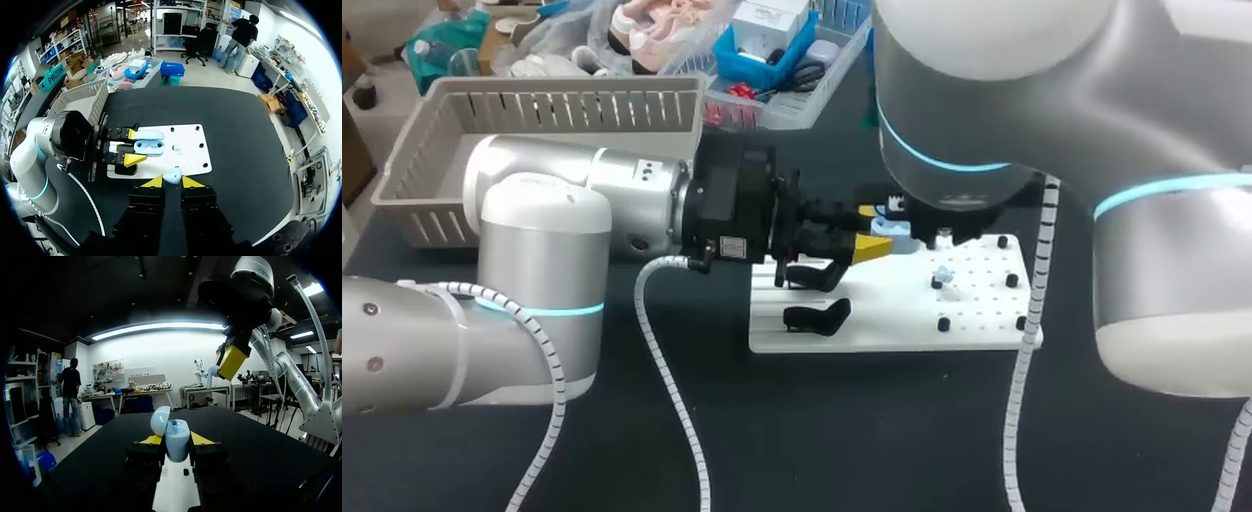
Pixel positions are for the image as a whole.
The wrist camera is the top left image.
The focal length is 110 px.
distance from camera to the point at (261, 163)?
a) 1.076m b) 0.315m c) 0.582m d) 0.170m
b
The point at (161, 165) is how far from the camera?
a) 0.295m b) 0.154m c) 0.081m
a
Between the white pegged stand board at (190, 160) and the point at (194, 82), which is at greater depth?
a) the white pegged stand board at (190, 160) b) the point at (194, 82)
b
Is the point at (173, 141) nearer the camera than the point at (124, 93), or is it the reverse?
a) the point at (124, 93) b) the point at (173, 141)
b
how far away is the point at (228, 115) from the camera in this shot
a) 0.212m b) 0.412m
b
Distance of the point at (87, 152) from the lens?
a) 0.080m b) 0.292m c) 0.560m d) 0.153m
d
